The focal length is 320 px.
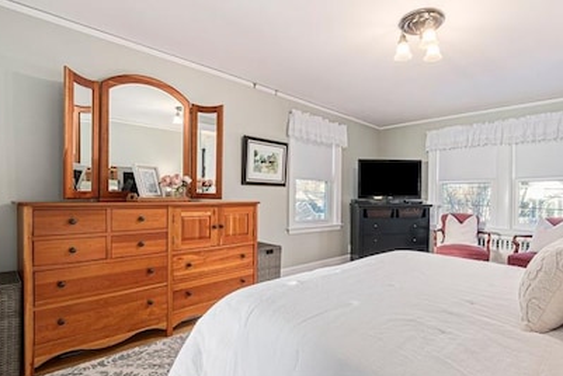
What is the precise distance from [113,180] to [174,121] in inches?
30.2

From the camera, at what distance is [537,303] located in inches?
37.2

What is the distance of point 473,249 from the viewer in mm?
3560

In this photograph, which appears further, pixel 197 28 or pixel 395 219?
pixel 395 219

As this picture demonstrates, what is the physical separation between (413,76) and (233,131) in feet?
6.61

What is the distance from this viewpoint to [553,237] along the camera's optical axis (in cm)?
310

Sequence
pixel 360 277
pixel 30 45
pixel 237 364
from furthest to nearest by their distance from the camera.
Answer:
pixel 30 45 > pixel 360 277 > pixel 237 364

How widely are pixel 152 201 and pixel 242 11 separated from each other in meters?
1.56

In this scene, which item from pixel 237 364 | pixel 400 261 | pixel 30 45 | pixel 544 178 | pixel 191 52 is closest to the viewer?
pixel 237 364

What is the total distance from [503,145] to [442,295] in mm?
3701

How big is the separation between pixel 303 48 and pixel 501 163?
3.21 m

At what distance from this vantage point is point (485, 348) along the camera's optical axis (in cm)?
85

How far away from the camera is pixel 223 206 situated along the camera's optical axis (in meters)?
2.93

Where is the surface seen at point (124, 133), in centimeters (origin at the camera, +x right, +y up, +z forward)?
(-126, 44, 281)

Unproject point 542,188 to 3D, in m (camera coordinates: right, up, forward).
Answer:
(3.37, -0.01, 3.73)

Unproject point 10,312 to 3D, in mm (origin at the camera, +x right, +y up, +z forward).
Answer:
(-1554, -732, 2032)

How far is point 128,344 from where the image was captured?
2492 millimetres

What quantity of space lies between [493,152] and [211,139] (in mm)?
3743

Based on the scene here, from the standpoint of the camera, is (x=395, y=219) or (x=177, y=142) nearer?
(x=177, y=142)

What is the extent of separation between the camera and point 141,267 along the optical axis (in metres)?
2.49

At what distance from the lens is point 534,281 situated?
39.0 inches

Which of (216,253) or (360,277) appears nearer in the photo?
(360,277)

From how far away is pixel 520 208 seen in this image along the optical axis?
3899 mm
